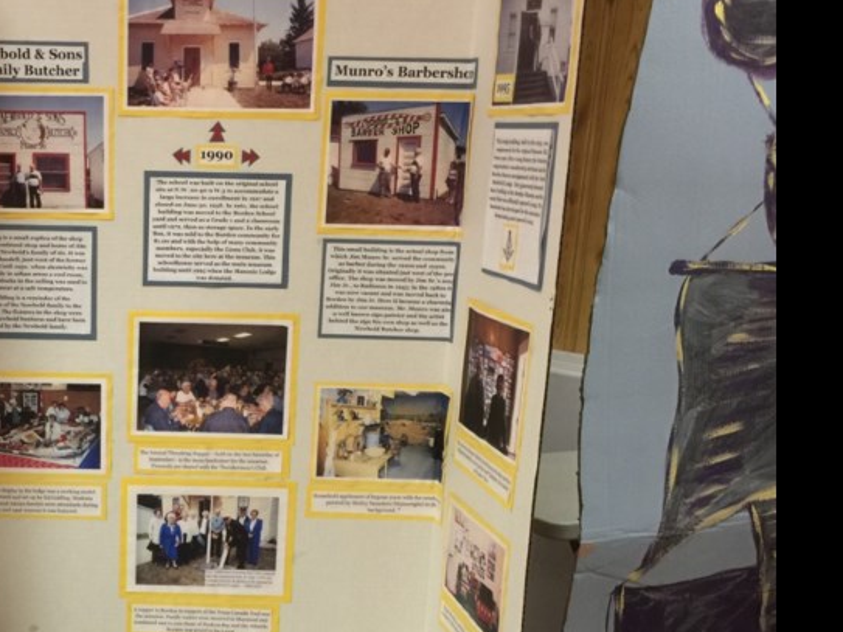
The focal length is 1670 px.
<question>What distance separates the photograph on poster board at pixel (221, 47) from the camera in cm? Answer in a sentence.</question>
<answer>That's 167 cm.</answer>
